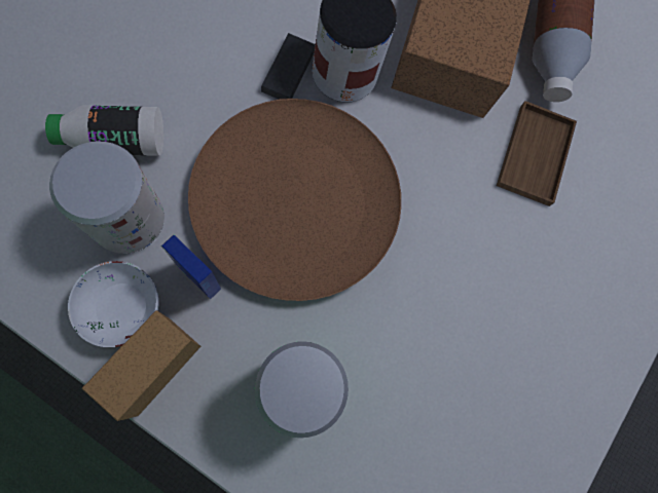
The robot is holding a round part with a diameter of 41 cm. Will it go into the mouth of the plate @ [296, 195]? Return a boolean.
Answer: false
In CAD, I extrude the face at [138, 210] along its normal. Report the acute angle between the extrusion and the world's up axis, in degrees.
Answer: about 90°
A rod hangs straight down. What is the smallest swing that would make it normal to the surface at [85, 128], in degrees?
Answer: about 23°
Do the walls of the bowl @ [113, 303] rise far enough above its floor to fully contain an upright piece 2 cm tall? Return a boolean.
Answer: true
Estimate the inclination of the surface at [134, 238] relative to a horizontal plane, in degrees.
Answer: about 90°
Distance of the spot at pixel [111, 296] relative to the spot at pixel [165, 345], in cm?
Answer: about 11 cm
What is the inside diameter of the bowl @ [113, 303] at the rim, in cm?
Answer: about 8 cm
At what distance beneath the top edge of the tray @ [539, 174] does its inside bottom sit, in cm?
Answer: about 1 cm
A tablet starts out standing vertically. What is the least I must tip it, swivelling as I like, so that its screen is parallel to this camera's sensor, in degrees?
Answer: about 75°
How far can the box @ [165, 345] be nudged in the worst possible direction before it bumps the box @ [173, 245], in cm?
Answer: about 4 cm
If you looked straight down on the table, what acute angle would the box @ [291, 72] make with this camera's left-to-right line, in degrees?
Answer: about 68°
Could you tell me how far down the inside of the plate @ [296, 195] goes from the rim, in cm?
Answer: about 2 cm
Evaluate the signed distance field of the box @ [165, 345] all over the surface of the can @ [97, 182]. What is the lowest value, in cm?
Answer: about 8 cm
